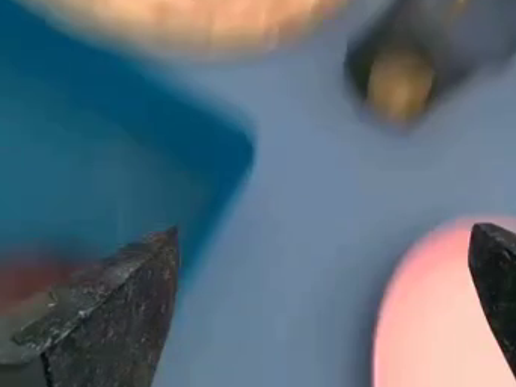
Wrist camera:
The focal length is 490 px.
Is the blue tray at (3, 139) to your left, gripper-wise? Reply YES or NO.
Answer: YES
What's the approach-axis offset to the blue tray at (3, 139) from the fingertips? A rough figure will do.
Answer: Estimated 17 cm.
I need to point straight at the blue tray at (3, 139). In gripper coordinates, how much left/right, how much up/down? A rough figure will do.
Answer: Go 18 cm to the left and 3 cm down.
